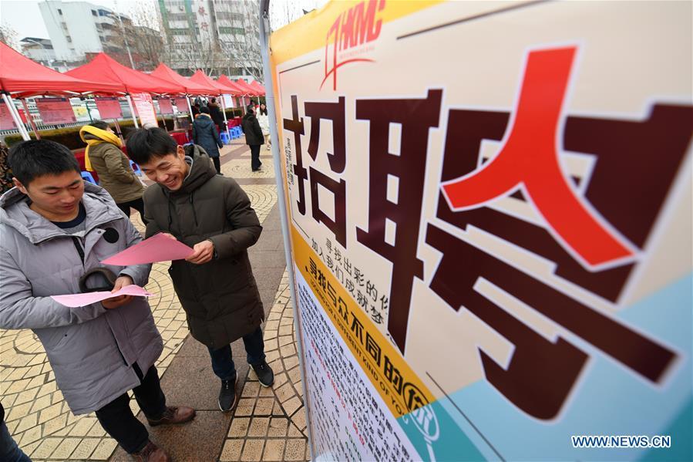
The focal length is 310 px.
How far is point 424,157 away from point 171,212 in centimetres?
169

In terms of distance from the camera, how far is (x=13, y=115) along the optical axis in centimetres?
506

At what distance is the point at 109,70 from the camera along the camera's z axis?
861cm

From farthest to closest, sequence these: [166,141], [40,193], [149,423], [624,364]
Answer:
[149,423] → [166,141] → [40,193] → [624,364]

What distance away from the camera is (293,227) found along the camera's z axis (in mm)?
1434

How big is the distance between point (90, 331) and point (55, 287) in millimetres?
277

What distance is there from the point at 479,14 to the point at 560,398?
0.57 metres

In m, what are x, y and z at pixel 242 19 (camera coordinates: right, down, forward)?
(-10.61, -21.52, 31.50)

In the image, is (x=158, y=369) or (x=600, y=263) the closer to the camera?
(x=600, y=263)

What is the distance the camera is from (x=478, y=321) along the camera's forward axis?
1.82 ft

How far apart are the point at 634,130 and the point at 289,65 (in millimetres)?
979

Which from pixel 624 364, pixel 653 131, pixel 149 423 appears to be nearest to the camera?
pixel 653 131

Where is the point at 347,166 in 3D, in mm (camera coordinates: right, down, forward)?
(2, -173, 833)

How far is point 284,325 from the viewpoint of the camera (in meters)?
3.13

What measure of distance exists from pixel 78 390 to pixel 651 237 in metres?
2.31

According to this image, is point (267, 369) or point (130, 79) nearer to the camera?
point (267, 369)

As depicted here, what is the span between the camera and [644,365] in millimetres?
361

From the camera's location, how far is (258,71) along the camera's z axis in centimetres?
2661

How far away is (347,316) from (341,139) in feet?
1.88

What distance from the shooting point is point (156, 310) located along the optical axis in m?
3.43

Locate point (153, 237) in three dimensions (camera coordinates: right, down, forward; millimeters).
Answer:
(-818, 29, 1307)

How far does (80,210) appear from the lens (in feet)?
5.27

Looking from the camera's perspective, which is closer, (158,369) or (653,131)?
(653,131)
